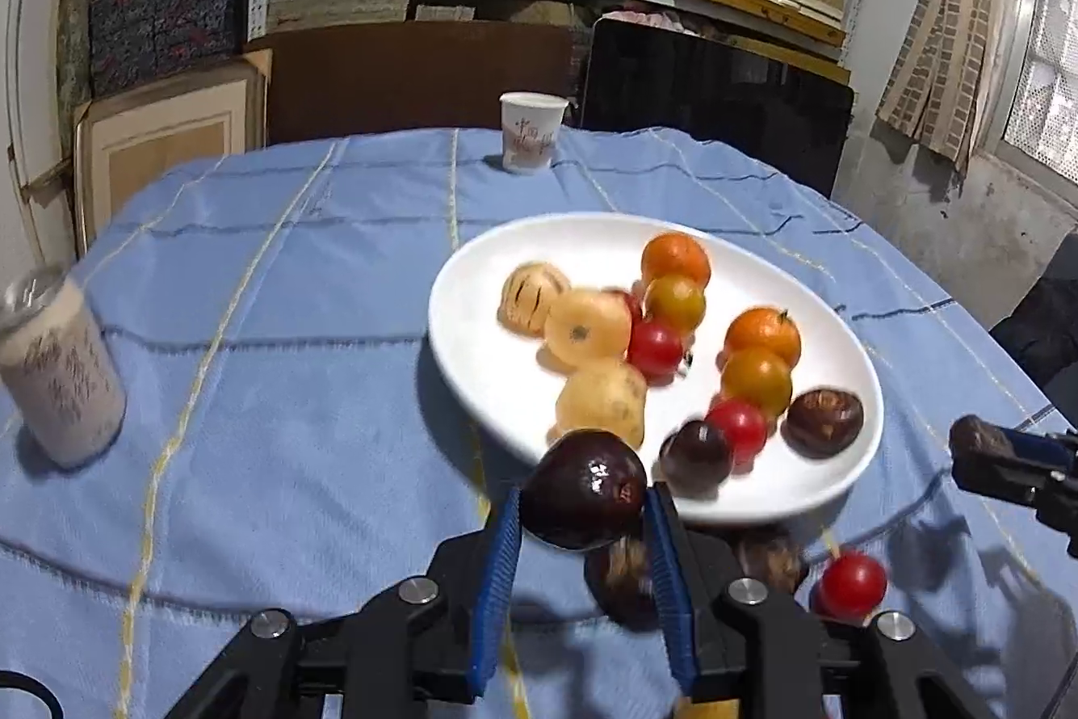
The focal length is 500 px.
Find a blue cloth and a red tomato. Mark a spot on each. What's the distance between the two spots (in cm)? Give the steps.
Blue cloth: pixel (320, 468), depth: about 19.6 cm
Red tomato: pixel (733, 417), depth: about 21.8 cm
Offset across the image: about 18.6 cm
Depth offset = 21.8 - 19.6 = 2.2 cm
Distance = sqrt(offset across the image^2 + depth offset^2) = sqrt(18.6^2 + 2.2^2) = 18.7 cm
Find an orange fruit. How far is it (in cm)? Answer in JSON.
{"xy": [765, 326], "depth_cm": 26.2}
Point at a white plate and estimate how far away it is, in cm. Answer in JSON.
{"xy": [841, 363], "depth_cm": 28.2}
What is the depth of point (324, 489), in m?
0.189
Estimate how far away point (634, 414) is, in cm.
19.6
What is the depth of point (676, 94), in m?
1.258
